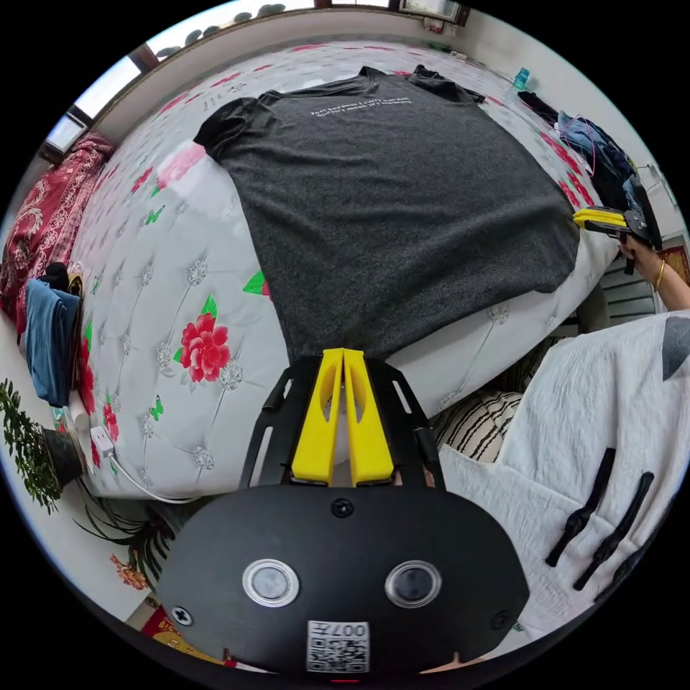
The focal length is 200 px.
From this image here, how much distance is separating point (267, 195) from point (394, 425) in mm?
300

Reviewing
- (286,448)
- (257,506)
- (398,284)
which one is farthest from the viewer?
(398,284)

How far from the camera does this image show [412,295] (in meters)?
0.205

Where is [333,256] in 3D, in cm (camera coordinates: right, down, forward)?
(-1.7, -10.5, 21.2)

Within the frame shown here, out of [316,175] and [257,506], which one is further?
[316,175]

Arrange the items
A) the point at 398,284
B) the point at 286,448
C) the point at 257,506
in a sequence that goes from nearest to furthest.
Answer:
1. the point at 257,506
2. the point at 286,448
3. the point at 398,284

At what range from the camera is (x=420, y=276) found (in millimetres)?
204

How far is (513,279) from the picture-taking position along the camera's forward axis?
0.197 meters

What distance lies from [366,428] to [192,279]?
1.003ft

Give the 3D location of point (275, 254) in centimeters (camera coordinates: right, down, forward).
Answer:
(-8.6, -11.2, 21.5)

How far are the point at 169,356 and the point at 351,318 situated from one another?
27.0 cm

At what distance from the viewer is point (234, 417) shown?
0.216 metres

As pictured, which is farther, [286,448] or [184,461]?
[184,461]

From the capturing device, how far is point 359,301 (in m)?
0.209

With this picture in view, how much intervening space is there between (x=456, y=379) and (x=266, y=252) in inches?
10.68

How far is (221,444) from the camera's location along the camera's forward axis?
8.54 inches

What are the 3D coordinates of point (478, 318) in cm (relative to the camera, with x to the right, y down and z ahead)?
(15.3, -3.7, 20.7)

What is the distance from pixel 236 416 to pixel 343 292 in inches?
7.65

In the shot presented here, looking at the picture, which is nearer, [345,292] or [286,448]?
[286,448]

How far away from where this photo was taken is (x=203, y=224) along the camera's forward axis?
0.227m

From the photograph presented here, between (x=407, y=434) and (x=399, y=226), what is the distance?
22.8 cm

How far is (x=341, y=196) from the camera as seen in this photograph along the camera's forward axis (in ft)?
0.698

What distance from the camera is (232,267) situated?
8.90 inches
